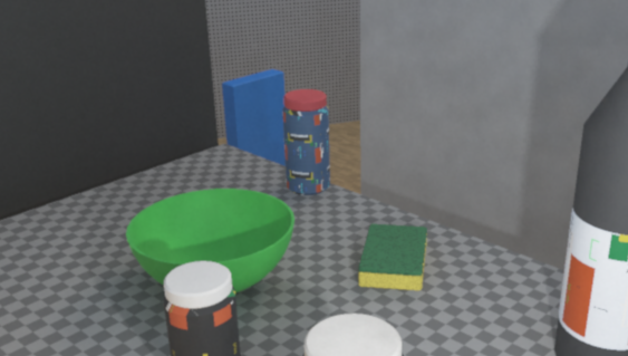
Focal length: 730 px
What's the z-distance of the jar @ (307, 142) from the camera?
~1010 millimeters
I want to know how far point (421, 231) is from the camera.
~884 millimeters
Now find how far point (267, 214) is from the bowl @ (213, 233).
~72 millimeters
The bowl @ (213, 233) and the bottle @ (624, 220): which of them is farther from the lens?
the bowl
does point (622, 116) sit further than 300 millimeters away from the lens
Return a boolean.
true
